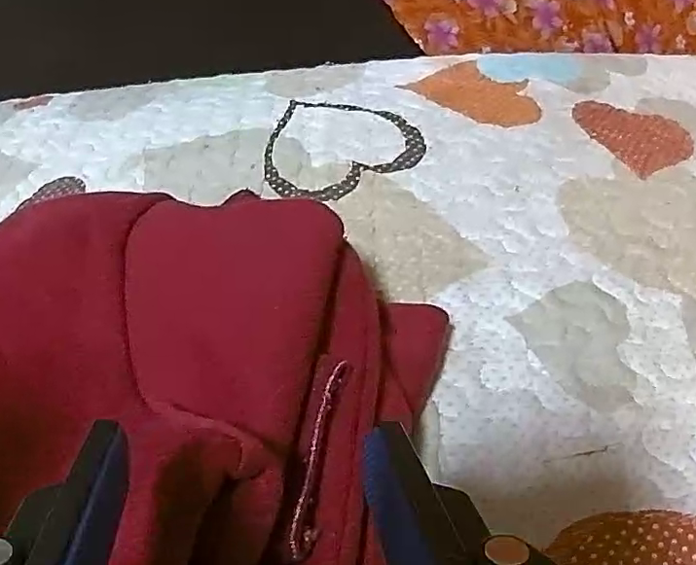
the spot at (654, 444) distance from the red garment @ (233, 315):
177 millimeters
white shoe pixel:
Not in frame
